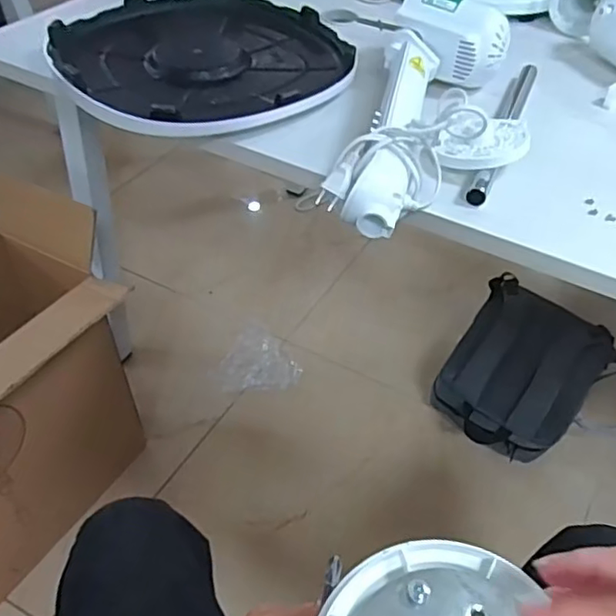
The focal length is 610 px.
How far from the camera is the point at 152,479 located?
1326mm

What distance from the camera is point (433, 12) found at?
87.5 cm

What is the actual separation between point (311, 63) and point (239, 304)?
0.969 m

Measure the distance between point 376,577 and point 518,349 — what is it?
1.171 metres

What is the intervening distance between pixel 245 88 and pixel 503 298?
0.876m

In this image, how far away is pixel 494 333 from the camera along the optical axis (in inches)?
53.74

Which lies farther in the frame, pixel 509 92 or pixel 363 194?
pixel 509 92

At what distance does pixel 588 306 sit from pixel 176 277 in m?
1.160

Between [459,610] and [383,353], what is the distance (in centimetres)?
137.7

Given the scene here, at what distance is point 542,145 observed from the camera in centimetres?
81.0

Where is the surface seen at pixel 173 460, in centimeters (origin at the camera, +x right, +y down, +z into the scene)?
(-30.0, 34.2, 137.5)

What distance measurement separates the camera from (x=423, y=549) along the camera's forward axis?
0.248 m

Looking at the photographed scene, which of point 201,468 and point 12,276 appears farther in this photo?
point 201,468

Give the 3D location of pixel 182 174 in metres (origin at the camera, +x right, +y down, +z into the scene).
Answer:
(-0.410, -0.434, 2.089)

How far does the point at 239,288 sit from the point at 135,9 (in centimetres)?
93.0

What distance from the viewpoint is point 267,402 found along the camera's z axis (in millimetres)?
1486

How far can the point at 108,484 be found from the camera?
4.201 ft

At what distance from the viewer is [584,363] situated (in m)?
1.360

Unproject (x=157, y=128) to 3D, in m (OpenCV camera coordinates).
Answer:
(-0.195, -0.232, 0.837)

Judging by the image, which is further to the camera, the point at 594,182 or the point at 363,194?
the point at 594,182

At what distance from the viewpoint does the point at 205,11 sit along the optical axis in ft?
3.478

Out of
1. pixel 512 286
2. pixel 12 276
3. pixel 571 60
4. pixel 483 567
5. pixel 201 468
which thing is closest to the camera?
pixel 483 567

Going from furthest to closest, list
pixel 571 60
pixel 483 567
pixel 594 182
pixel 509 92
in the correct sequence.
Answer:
1. pixel 571 60
2. pixel 509 92
3. pixel 594 182
4. pixel 483 567
